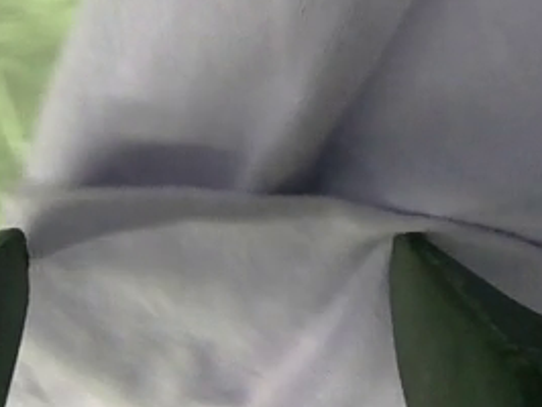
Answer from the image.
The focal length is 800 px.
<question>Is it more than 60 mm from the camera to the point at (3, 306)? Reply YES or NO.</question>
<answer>YES</answer>
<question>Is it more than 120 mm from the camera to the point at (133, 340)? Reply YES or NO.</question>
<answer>YES</answer>
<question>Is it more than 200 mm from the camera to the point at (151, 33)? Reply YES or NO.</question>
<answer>NO</answer>
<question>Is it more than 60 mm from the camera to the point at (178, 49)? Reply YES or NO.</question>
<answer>YES</answer>
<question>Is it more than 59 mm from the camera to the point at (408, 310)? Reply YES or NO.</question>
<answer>YES</answer>
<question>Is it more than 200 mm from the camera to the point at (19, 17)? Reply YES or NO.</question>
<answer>NO</answer>
